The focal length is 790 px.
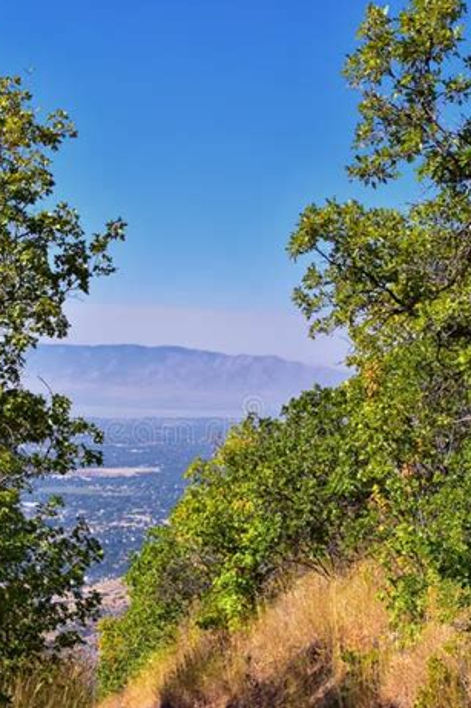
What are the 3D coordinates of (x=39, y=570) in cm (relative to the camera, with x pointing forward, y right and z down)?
(589, -151, 166)

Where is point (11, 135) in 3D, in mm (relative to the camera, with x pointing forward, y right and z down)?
(6910, -1934, -1870)

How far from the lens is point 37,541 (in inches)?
230

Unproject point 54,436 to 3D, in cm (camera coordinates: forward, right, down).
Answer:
(657, -152, 70)

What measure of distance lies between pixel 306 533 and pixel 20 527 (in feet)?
22.9

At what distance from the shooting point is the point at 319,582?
38.7ft

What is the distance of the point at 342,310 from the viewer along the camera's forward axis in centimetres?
1156

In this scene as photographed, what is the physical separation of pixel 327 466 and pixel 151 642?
1235 cm

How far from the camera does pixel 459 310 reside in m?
5.94

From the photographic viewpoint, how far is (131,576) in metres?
23.5

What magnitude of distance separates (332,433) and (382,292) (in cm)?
228

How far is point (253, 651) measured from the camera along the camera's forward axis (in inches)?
458

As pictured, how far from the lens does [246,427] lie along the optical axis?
15532mm

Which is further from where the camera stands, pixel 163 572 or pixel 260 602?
pixel 163 572

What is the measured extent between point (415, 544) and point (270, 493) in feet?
19.6

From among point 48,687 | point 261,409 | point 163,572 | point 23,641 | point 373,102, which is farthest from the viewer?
point 163,572

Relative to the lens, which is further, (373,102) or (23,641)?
(373,102)

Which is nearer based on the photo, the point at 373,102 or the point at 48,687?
the point at 48,687

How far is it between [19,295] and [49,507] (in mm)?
1845

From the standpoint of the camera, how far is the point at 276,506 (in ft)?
39.4

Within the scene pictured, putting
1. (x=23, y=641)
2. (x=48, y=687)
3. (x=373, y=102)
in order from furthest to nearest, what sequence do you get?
(x=373, y=102)
(x=48, y=687)
(x=23, y=641)

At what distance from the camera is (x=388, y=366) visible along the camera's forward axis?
29.7 ft

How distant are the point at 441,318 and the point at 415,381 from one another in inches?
87.2
